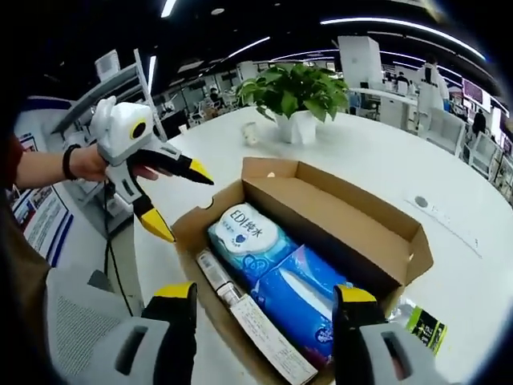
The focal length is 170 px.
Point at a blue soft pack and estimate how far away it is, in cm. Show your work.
Pixel: (246, 238)
Opposite edges: (226, 260), (271, 220)
Apparent size = √((271 − 226)² + (260 − 220)²) = 60 px
Real size ≈ 8.7 cm
Depth = focal length × real size ÷ apparent size = 170 × 8.7 ÷ 60 = 24.6 cm
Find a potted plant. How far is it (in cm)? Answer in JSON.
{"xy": [301, 94], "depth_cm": 42.1}
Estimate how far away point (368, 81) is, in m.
2.98
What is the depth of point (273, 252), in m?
0.22
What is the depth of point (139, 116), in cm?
14.0
